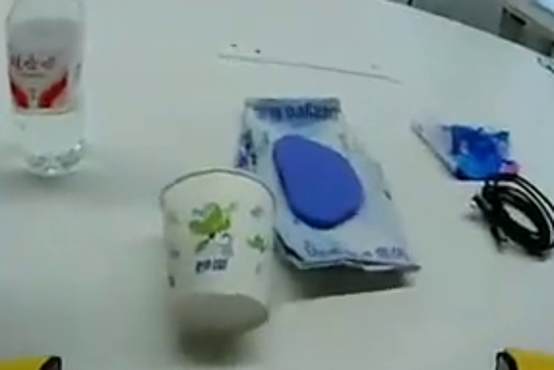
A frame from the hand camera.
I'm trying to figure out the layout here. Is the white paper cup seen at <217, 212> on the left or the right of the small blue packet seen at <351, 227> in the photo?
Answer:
Left.
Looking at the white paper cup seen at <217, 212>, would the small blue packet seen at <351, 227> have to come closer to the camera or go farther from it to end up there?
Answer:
Closer.
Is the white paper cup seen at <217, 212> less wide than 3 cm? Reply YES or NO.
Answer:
NO.
